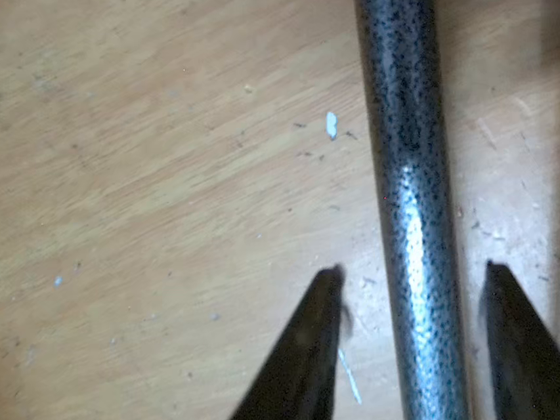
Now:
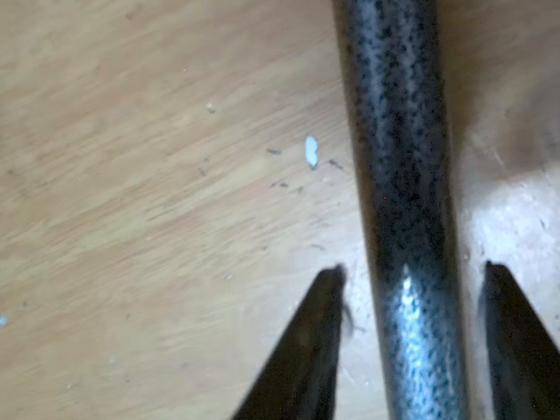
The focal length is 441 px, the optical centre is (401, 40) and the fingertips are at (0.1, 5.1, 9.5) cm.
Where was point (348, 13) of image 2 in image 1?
[367, 1]
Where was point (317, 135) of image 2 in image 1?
[336, 111]
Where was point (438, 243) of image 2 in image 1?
[435, 186]
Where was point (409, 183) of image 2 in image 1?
[413, 135]
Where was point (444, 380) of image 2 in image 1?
[440, 304]
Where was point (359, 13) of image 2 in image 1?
[375, 1]
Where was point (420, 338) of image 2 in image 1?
[421, 265]
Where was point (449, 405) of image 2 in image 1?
[444, 328]
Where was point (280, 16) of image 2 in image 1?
[308, 11]
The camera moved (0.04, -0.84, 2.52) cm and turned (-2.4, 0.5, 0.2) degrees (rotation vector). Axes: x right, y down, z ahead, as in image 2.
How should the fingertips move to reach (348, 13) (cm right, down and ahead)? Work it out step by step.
Match in image 1: (367, 1)
Lens distortion: small, but non-square pixels can throw off triangulation
Depth by eye ≈ 8.3 cm
Right of the camera = (x - centre x) * depth / focal length = (348 - 401) * 8.3 / 441 = -1.0 cm
Down from the camera = (y - centre y) * depth / focal length = (13 - 40) * 8.3 / 441 = -0.5 cm
Offset = (right, down, depth) - fingertips = (-1.0, -0.5, 8.3) - (0.1, 5.1, 9.5) = (-1.1, -5.6, -1.2) cm
Between the fingers? no
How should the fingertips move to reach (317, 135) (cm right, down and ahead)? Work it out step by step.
Match in image 1: (336, 111)
Lens distortion: small
Without the rotation = (336, 111) rotated by (2.4, -0.5, -0.2) degrees = (333, 92)
Disparity in y = 92 - 135 = -43 px
Pixels from centre = 92 - 40 = 52 px
Depth = (focal length * move down - pixels from centre * move ahead) / disparity = (441 * (-0.84) - 52 * 2.52) / (-43) = (-370.44 - 131.04) / (-43) = -501.48 / (-43) = 11.7 cm
Right of the camera = (x - centre x) * depth / focal length = (317 - 401) * 11.7 / 441 = -2.2 cm
Down from the camera = (y - centre y) * depth / focal length = (135 - 40) * 11.7 / 441 = 2.5 cm
Offset = (right, down, depth) - fingertips = (-2.2, 2.5, 11.7) - (0.1, 5.1, 9.5) = (-2.3, -2.6, 2.2) cm
Between the fingers? no
